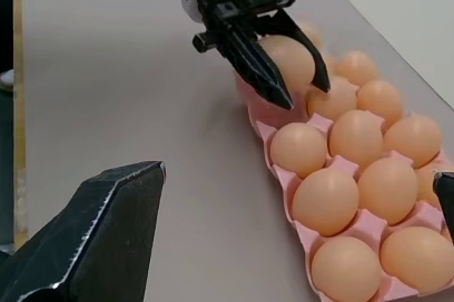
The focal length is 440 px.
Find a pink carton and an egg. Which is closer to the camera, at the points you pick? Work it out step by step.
Pink carton: at (268, 118), depth ~ 34.8 cm
Egg: at (345, 265), depth ~ 24.2 cm
Compare the depths: 24.2 < 34.8
Answer: egg
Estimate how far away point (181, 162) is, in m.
0.33
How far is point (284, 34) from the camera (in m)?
0.34
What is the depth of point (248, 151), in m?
0.35
